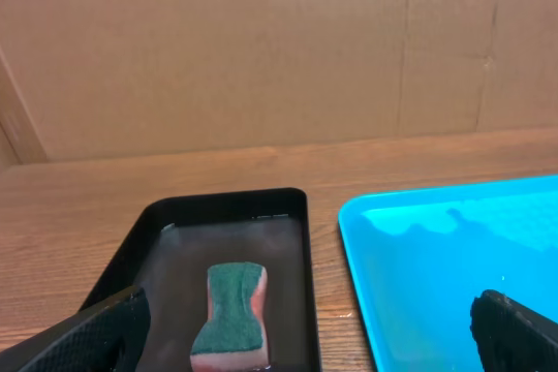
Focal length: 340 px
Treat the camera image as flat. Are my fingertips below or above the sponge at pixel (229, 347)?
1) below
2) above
2
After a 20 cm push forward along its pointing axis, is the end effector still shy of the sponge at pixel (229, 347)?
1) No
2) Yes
1
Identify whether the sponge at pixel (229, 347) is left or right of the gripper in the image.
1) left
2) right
1
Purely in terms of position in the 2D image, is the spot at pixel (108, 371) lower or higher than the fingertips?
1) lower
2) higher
1
